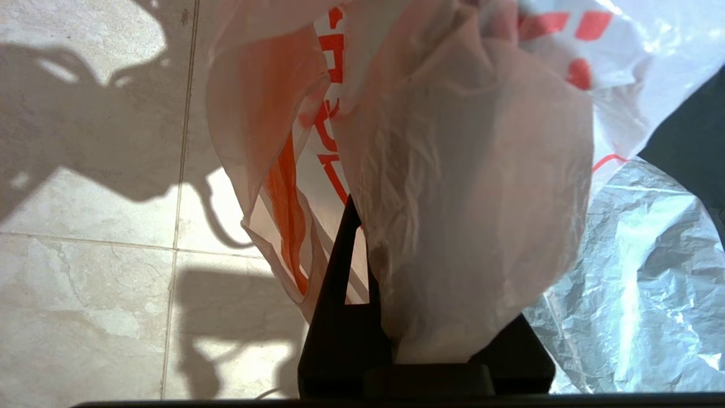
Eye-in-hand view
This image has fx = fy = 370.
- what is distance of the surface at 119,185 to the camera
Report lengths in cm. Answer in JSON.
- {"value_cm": 30.6}
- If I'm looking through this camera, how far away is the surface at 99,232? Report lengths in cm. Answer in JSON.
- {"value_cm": 32.0}
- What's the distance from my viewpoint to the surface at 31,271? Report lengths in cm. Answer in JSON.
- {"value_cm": 32.1}
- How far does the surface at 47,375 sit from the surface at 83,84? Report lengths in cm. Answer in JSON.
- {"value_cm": 30.2}
